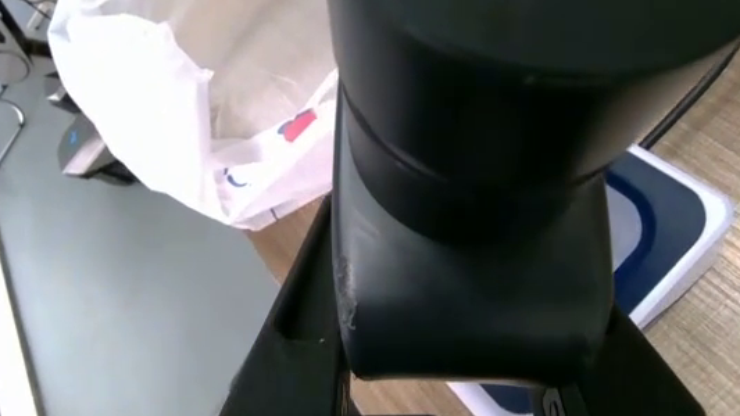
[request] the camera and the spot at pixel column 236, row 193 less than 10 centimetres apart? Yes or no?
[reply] no
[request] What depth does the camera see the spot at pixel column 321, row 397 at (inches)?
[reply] Somewhere near 2.8 inches.
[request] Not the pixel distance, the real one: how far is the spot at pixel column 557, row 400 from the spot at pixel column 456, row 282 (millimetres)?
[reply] Somewhere around 34 millimetres.
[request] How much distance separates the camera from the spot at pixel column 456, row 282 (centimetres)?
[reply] 6.6 centimetres, roughly.
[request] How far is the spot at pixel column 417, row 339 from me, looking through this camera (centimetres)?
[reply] The camera is 6.4 centimetres from the spot at pixel column 417, row 339.
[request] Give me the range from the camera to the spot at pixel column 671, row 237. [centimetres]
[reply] About 12.8 centimetres.
